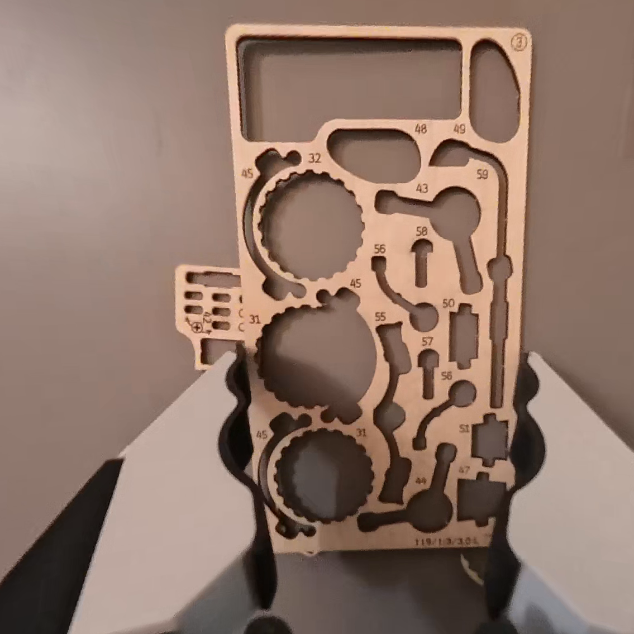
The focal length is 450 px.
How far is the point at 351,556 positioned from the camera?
15.2 cm

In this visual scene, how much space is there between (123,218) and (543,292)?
139 millimetres

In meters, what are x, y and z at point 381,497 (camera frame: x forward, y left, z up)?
(0.149, -0.025, -0.065)

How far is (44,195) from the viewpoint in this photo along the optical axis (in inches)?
6.62

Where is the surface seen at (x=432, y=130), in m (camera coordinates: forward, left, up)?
(0.145, -0.038, 0.055)

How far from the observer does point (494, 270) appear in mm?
145

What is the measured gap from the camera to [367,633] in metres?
0.15

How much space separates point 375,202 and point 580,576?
0.12m

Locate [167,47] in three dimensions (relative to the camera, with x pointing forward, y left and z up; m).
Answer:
(0.162, 0.041, 0.079)

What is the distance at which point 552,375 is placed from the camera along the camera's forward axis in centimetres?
10.6

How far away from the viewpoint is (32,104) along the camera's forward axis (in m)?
0.17

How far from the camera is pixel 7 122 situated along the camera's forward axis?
0.557 feet

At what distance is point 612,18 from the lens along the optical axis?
13.9 cm

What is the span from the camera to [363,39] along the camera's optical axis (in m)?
0.15
